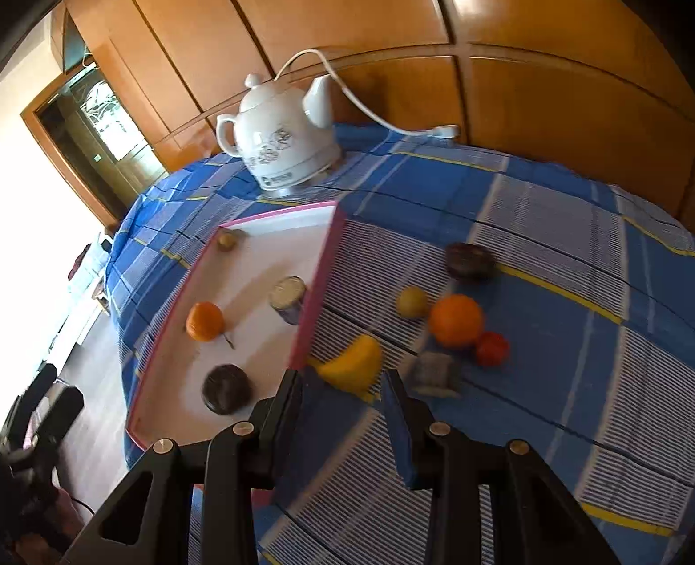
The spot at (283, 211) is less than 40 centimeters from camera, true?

yes

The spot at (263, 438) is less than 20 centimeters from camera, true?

yes

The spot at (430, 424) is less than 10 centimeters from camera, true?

yes

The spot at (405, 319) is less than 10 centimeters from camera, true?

no

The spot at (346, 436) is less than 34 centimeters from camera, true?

yes

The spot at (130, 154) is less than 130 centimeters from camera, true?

no

